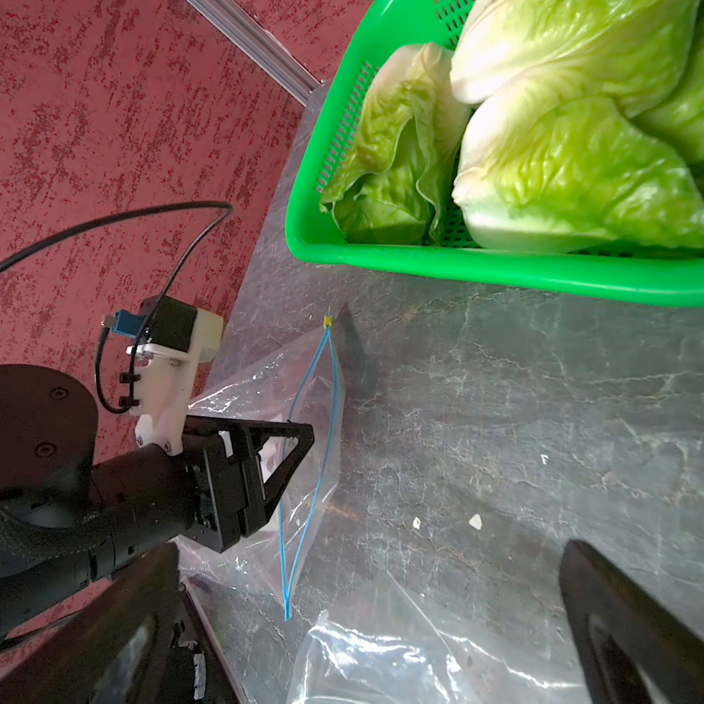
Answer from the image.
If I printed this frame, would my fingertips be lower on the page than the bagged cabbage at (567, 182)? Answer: yes
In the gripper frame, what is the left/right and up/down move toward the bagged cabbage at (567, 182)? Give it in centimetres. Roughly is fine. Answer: 9 centimetres right and 7 centimetres up
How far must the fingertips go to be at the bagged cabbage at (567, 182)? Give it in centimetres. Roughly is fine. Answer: about 16 centimetres
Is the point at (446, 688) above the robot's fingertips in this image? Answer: no
